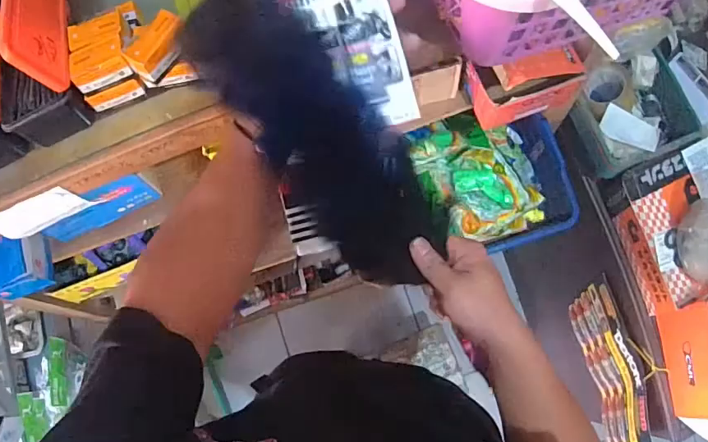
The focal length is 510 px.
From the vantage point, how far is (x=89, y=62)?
1.185ft

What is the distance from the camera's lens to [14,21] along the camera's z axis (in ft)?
1.000

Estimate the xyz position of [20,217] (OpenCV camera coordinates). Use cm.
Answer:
(-33.8, 0.2, 43.5)

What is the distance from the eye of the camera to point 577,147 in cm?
82.6

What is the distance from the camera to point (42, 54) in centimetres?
33.5

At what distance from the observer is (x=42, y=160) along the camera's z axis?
42.0 centimetres

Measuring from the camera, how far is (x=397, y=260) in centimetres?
41.6

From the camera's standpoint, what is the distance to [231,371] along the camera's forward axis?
152.3cm

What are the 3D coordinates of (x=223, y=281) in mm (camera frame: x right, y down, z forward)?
(-101, 48, 385)

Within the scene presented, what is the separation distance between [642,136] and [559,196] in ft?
0.623

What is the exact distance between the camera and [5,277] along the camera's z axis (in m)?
0.605

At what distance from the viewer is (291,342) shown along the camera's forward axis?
1.553 metres

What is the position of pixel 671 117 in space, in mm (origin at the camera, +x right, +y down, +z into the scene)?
(608, -179, 805)
